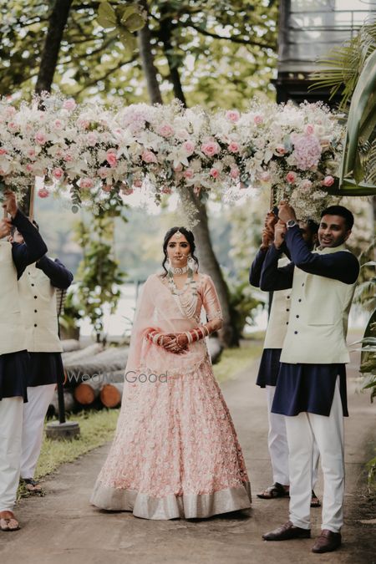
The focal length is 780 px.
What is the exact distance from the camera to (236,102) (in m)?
15.8

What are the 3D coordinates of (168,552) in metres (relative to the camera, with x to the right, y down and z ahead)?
(-0.12, 1.61, 4.66)

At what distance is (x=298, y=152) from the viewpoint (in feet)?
17.0

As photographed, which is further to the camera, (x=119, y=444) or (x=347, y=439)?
(x=347, y=439)

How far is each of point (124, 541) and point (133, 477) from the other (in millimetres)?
685

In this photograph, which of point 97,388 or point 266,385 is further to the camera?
point 97,388

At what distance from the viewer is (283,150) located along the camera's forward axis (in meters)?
5.20

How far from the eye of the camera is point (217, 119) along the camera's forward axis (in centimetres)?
533

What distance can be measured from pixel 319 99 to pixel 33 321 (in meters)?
4.40

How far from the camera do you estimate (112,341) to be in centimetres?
1493

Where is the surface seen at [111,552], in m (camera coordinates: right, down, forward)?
(-0.45, 1.61, 4.64)

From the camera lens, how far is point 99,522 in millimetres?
5234

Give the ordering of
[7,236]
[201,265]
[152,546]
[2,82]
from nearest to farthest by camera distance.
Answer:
[152,546] → [7,236] → [2,82] → [201,265]

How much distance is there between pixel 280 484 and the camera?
6020mm

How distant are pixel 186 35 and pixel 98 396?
276 inches

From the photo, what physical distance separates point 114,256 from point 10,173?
9517 mm

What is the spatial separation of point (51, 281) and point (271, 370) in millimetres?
1949

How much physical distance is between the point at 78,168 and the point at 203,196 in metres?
0.90

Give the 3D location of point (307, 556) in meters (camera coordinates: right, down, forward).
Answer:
(0.71, 1.62, 4.61)

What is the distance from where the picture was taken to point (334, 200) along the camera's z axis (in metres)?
6.02

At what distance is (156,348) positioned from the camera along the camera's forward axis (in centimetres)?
580

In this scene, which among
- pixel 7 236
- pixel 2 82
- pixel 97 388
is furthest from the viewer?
pixel 2 82
